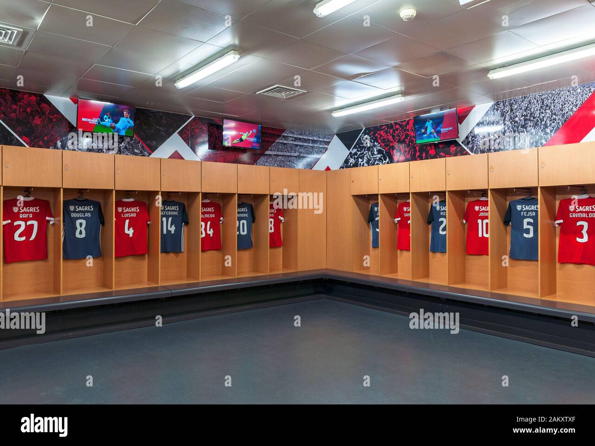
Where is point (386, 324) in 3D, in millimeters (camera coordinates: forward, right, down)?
(5428, 1136, 1294)

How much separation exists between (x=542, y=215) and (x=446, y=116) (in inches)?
89.1

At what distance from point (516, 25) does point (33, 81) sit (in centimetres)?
526

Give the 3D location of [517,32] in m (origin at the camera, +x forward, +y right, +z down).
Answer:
(3.90, 2.01, -1.75)

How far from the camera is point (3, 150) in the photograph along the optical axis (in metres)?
4.88

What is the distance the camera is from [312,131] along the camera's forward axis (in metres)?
8.35

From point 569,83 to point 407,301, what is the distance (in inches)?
135

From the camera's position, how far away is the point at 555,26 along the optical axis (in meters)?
3.79

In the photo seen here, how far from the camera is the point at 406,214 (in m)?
7.01

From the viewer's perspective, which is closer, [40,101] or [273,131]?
[40,101]

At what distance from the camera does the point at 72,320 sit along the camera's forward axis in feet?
16.2

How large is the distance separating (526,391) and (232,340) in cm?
287

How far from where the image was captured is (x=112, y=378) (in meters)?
3.56

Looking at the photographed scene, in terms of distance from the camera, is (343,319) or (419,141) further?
(419,141)

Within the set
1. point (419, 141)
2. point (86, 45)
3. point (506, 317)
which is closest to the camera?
point (86, 45)

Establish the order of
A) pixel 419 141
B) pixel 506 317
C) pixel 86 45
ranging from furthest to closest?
pixel 419 141 → pixel 506 317 → pixel 86 45

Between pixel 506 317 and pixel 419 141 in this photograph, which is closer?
pixel 506 317

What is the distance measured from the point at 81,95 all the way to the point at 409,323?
5.25m

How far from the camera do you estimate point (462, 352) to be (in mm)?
4287

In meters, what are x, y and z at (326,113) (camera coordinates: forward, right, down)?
(6.96, 0.48, -1.78)

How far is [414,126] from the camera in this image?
281 inches

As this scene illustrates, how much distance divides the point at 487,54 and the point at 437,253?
3.22 metres

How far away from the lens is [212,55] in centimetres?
450
